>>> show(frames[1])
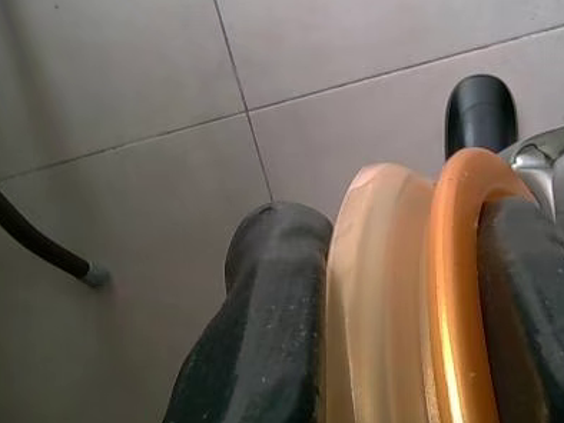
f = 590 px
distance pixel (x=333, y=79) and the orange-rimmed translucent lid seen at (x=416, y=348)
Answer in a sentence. Between pixel (x=333, y=79) and the orange-rimmed translucent lid seen at (x=416, y=348), the distance is 22.5 in.
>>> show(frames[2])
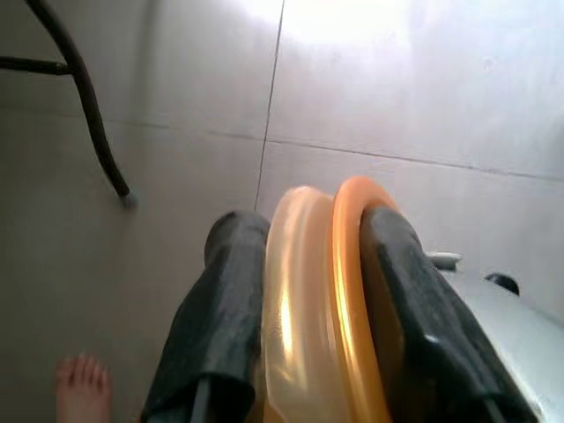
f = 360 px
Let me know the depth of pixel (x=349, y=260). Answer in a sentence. In this image, the depth of pixel (x=349, y=260) is roughly 2.9 in.
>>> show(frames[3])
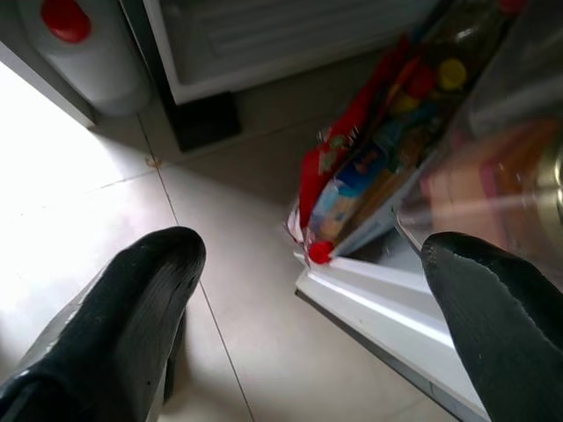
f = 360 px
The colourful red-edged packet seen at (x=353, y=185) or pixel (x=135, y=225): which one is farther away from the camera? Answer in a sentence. When the colourful red-edged packet seen at (x=353, y=185) and pixel (x=135, y=225) are compared by camera distance, the farther is pixel (x=135, y=225).
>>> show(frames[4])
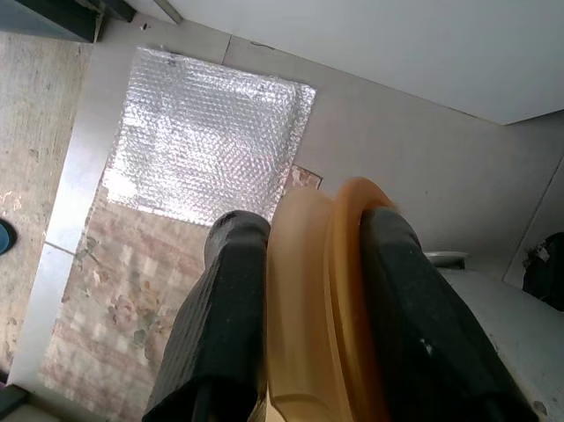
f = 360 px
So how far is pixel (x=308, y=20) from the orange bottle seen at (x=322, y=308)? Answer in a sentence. As the crow flies, pixel (x=308, y=20) to the orange bottle seen at (x=322, y=308) is 18.0 in.
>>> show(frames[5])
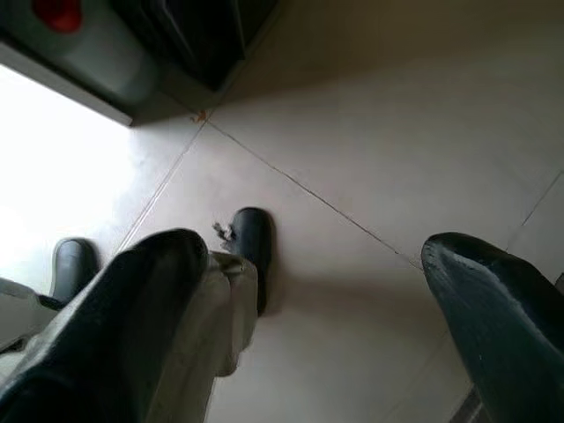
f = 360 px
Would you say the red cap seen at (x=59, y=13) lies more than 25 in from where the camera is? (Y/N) N
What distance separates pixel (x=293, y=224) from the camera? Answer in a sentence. The camera is separated from pixel (x=293, y=224) by 24.6 in.
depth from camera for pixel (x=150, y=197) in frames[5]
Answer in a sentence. The range from the camera to pixel (x=150, y=197) in frames[5] is 24.7 in.
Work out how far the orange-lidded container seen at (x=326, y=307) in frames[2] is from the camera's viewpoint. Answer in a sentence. The camera sees the orange-lidded container seen at (x=326, y=307) in frames[2] at a depth of 2.7 in.
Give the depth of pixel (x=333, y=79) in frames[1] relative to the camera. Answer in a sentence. Pixel (x=333, y=79) in frames[1] appears at a camera distance of 24.5 in.
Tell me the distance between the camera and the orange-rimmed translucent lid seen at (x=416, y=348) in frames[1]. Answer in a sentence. Along the camera's viewing axis, the orange-rimmed translucent lid seen at (x=416, y=348) in frames[1] is 3.0 in out.
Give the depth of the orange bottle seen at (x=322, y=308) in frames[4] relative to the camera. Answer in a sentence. The distance from the camera to the orange bottle seen at (x=322, y=308) in frames[4] comes out to 2.7 in.
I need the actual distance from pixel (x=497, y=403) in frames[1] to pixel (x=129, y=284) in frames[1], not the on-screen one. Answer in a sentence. A string stretched from pixel (x=497, y=403) in frames[1] to pixel (x=129, y=284) in frames[1] would measure 27.3 in.
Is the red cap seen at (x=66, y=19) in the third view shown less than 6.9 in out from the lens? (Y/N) N
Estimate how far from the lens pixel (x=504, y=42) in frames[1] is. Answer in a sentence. Pixel (x=504, y=42) in frames[1] sits 22.5 in from the camera.
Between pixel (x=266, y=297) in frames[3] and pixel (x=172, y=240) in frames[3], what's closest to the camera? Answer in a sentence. Depth-wise, of pixel (x=266, y=297) in frames[3] and pixel (x=172, y=240) in frames[3], the nearer is pixel (x=172, y=240) in frames[3].
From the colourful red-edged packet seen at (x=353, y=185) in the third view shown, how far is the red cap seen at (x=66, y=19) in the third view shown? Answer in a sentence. The 3D distance between the colourful red-edged packet seen at (x=353, y=185) in the third view shown and the red cap seen at (x=66, y=19) in the third view shown comes to 14.5 in.
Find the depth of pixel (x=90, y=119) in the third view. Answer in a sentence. In camera coordinates, pixel (x=90, y=119) in the third view has a depth of 23.2 in.
